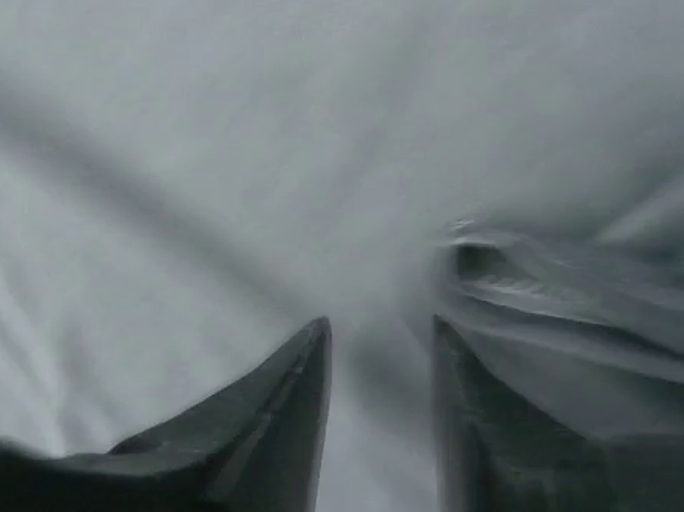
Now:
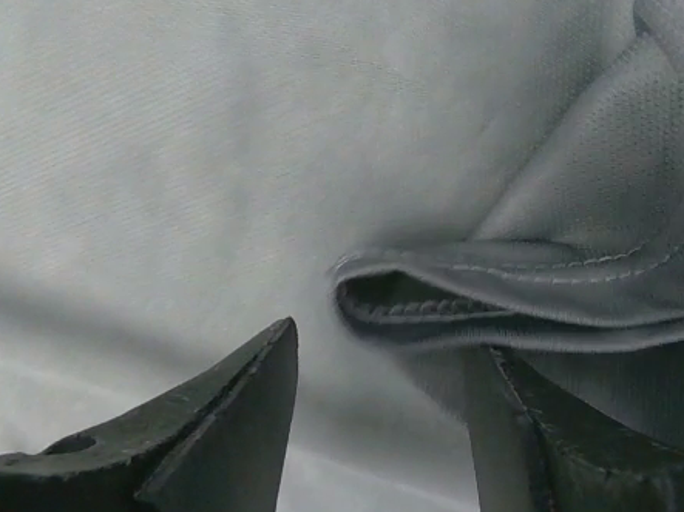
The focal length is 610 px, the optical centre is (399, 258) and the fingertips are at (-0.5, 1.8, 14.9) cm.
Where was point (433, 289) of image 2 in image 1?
[536, 278]
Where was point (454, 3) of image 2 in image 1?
out of view
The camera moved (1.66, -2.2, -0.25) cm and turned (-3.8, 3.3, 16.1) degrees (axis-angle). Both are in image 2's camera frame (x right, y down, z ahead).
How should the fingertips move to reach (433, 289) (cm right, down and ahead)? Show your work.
Match in image 1: (536, 278)
Lens distortion: small
With the camera's turn undone = (536, 278) rotated by (3.8, -3.3, -16.1) degrees = (495, 204)
Disparity in y = 204 − 289 = -85 px
Pixels from centre = 204 − 258 = -54 px
Depth = (focal length × move down − pixels from centre × move ahead) ÷ disparity = (610 × (-2.2) − (-54) × (-0.25)) ÷ (-85) = (-1342 − 13.5) ÷ (-85) = -1355.5 ÷ (-85) = 15.9 cm
Right of the camera = (x − centre x) × depth ÷ focal length = (433 − 399) × 15.9 ÷ 610 = 0.9 cm
Down from the camera = (y − centre y) × depth ÷ focal length = (289 − 258) × 15.9 ÷ 610 = 0.8 cm
Offset = (right, down, depth) − fingertips = (0.9, 0.8, 15.9) − (-0.5, 1.8, 14.9) = (1.4, -1.0, 1.0) cm
Would closing now pinch that exact spot? maybe
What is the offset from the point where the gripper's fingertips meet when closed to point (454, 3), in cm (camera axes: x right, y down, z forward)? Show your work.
Match in image 1: out of view, so can't triangulate
Depth by eye ≈ 13.0 cm
Right of the camera = (x − centre x) × depth ÷ focal length = (454 − 399) × 13.0 ÷ 610 = 1.2 cm
Down from the camera = (y − centre y) × depth ÷ focal length = (3 − 258) × 13.0 ÷ 610 = -5.4 cm
Offset = (right, down, depth) − fingertips = (1.2, -5.4, 13.0) − (-0.5, 1.8, 14.9) = (1.7, -7.2, -1.9) cm
Would closing now pinch that exact spot? no
